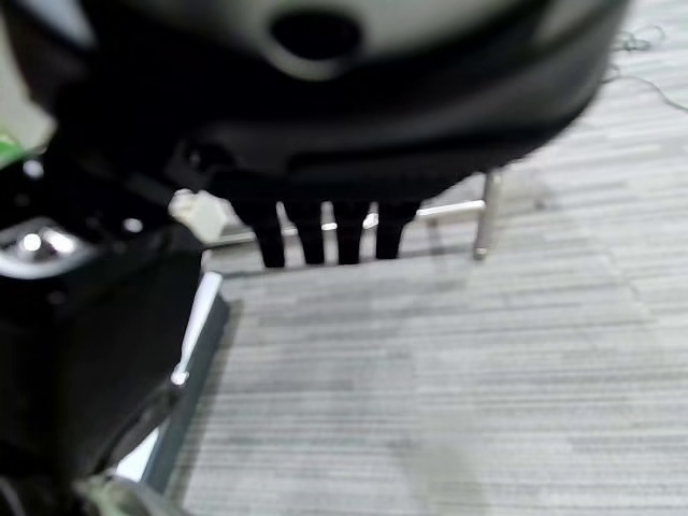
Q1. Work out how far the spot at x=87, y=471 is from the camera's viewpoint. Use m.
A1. about 0.077 m

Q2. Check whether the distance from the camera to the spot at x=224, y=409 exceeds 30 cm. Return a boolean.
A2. true

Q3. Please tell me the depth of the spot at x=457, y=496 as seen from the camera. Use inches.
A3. about 19.4 in

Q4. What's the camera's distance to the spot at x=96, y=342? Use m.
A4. about 0.061 m

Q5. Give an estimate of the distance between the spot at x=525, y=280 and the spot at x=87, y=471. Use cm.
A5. about 76.6 cm

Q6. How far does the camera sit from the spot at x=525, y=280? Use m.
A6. about 0.695 m

